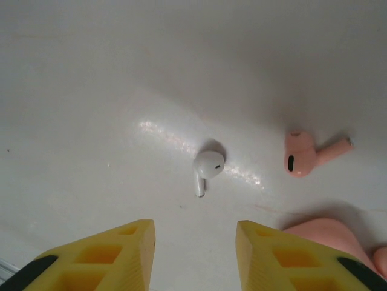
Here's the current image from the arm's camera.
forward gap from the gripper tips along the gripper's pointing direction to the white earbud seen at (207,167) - 4.3 cm.
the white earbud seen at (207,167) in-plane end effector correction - Right 0.6 cm, up 0.3 cm.
